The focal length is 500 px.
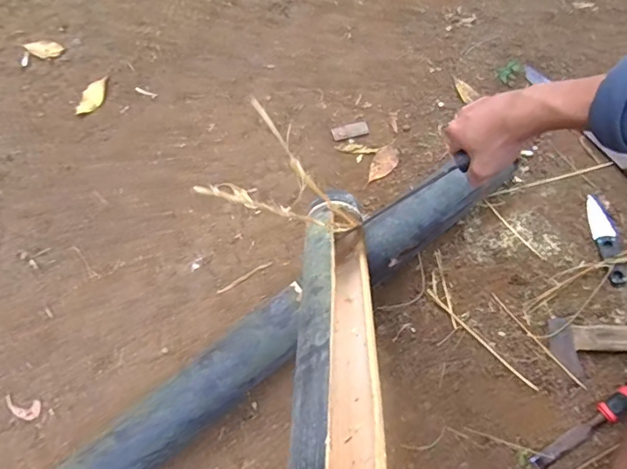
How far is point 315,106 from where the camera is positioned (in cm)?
93.3

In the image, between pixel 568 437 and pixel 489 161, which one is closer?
pixel 489 161

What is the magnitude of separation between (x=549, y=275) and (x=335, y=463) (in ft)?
1.56

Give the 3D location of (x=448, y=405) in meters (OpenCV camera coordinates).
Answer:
(0.188, 0.237, 0.688)

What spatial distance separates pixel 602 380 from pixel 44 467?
784 millimetres

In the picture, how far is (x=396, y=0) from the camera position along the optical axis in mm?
1036

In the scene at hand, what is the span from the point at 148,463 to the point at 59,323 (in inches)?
11.13

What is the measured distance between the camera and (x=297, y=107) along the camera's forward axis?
0.93 m

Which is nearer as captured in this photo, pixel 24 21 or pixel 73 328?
pixel 73 328

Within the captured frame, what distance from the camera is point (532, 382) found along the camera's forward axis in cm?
68.8

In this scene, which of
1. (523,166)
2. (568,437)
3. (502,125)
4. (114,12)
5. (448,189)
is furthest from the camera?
(114,12)

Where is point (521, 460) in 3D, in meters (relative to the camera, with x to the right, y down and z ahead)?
(0.273, 0.296, 0.646)

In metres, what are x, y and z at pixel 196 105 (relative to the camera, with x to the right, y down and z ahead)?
(-0.220, -0.245, 0.944)

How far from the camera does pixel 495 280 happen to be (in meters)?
0.76

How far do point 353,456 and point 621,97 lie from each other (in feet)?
1.23

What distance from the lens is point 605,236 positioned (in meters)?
0.75

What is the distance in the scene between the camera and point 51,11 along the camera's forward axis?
1075mm

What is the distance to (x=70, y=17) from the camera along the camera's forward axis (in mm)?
1060

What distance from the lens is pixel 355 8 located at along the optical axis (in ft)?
3.38

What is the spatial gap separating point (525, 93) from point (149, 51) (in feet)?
2.62

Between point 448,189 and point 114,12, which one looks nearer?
point 448,189

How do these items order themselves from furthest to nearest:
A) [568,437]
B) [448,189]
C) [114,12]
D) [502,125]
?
[114,12]
[448,189]
[568,437]
[502,125]

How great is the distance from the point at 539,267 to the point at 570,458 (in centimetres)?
26.7
